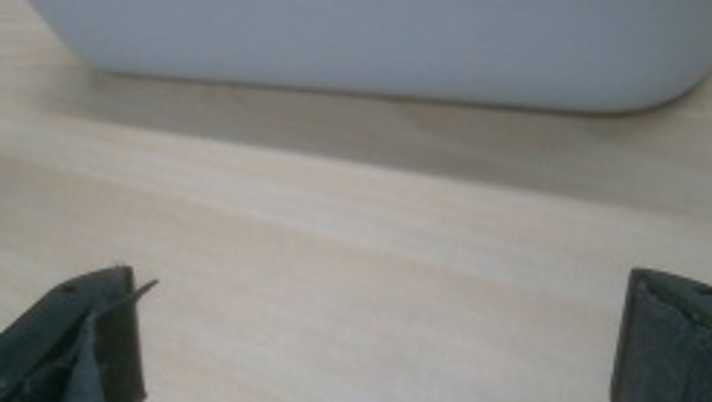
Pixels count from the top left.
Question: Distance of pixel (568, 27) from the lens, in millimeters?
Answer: about 181 mm

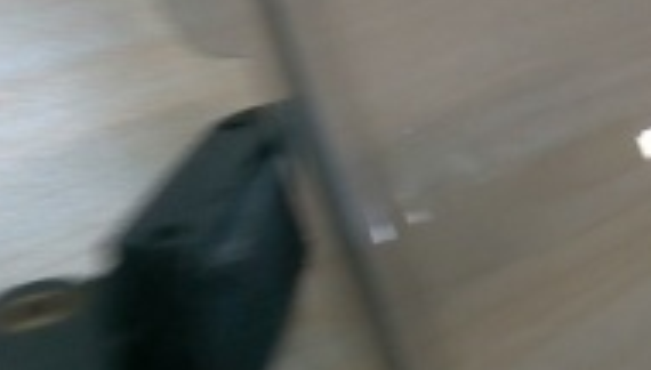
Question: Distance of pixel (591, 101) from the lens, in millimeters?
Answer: about 139 mm

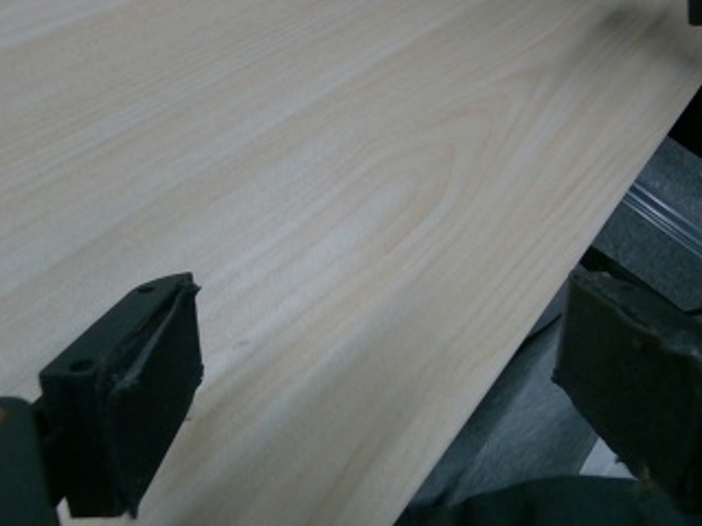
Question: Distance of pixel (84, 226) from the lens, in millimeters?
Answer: about 136 mm

